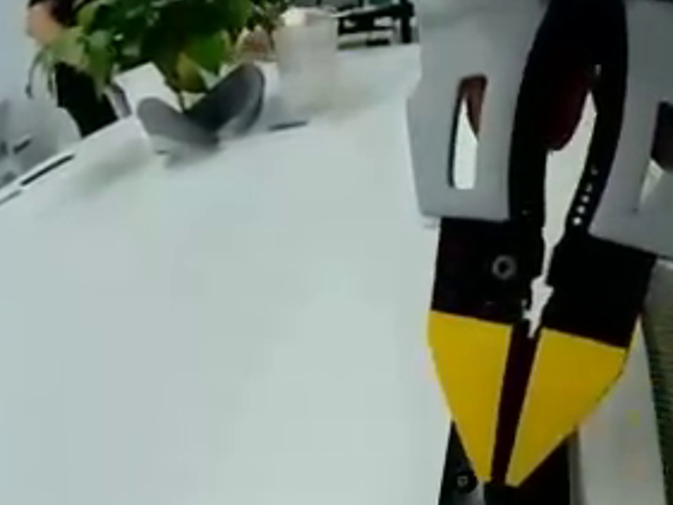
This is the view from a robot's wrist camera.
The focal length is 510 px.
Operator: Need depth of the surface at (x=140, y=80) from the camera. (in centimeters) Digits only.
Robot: 64.3
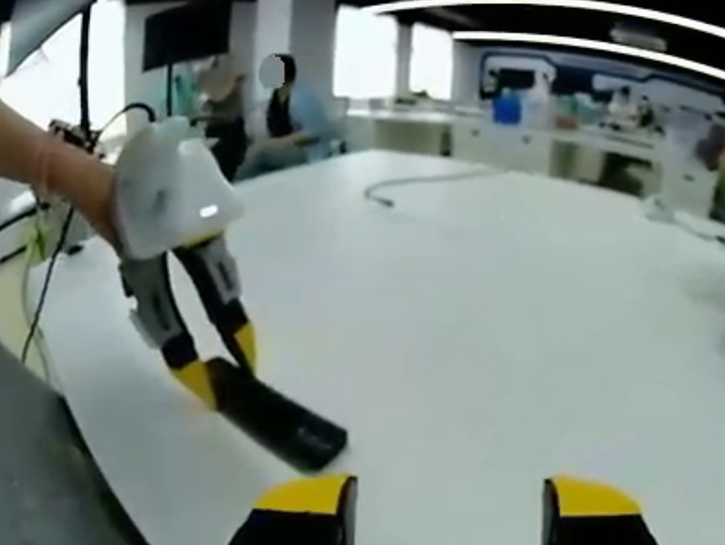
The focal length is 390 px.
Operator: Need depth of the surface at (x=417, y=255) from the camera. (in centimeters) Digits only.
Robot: 51.9
